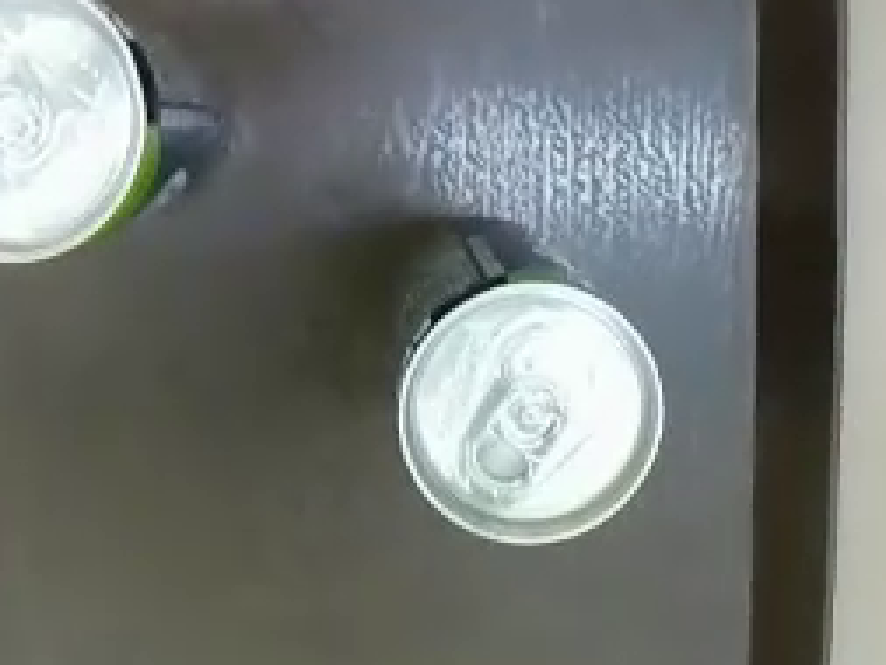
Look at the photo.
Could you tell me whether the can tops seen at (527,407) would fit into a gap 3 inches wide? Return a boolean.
true
